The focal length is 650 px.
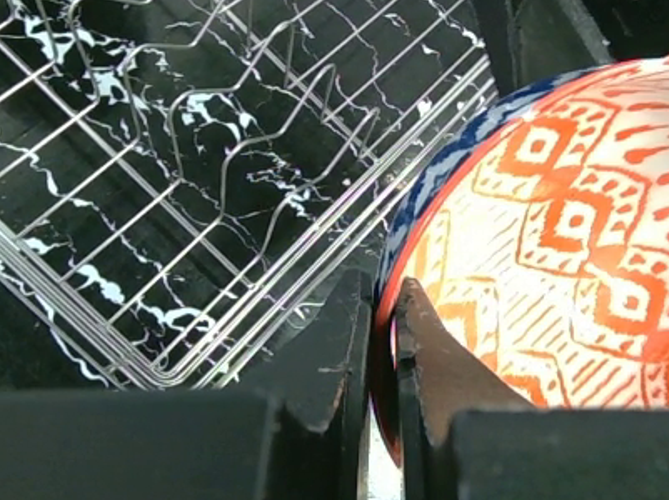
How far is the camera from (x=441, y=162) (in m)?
0.13

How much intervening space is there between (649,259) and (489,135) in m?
0.08

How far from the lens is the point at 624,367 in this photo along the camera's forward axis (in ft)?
0.57

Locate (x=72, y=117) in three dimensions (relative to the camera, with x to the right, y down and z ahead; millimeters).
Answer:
(-146, -75, 373)

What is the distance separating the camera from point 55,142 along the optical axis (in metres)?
0.37

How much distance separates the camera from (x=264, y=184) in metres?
0.40

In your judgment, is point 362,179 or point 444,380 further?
point 362,179

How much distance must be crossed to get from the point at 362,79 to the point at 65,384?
25.5 centimetres

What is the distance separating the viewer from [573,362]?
177mm

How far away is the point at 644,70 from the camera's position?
12.4 centimetres

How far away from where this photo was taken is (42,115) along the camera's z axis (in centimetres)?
36.8

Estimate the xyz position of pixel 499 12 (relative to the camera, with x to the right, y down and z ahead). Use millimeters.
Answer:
(46, -66, 173)

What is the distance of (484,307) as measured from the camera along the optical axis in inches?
6.93

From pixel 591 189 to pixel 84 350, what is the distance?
10.81 inches

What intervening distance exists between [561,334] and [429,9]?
34.9 cm

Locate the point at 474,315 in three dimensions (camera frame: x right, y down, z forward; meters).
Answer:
(0.038, 0.017, 0.172)

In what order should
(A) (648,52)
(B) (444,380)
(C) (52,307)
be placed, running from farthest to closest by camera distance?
1. (C) (52,307)
2. (A) (648,52)
3. (B) (444,380)

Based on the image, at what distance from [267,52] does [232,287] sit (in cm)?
15.4

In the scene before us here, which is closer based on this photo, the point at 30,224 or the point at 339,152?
the point at 30,224

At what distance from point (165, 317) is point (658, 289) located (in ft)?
0.87

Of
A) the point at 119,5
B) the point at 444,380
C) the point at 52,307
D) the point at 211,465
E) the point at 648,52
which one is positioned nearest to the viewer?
the point at 211,465

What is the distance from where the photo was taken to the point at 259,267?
386mm

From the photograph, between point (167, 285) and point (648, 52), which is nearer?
point (648, 52)
